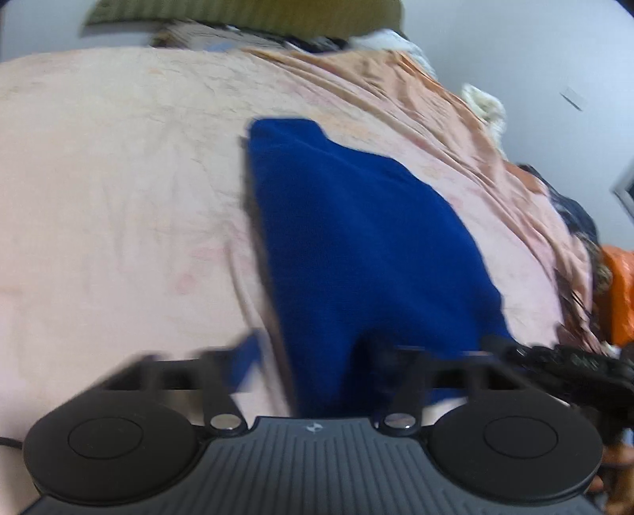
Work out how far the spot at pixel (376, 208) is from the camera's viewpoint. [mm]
234mm from the camera.
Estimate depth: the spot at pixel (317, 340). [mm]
About 148mm.
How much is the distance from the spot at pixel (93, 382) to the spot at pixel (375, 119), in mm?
They're about 552mm apart.
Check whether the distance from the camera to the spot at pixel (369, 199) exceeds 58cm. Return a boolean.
false
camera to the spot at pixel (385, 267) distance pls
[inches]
Maybe 7.6in.
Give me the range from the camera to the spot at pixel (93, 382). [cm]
Close to 10.4cm.
